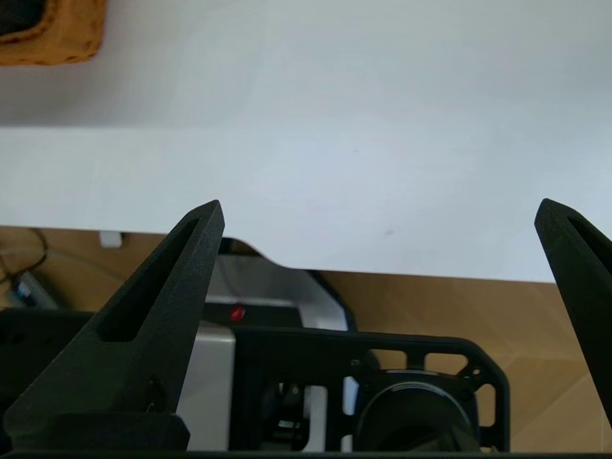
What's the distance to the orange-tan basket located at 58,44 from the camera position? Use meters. That's 0.394 m.
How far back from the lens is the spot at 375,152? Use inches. 14.1 in or so.
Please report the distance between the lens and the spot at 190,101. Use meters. About 0.409 m from the camera.
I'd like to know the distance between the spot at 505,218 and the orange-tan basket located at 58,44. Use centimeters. It comes to 42.6 cm.
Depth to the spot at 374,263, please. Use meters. About 0.344 m.
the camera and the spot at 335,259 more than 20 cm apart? yep
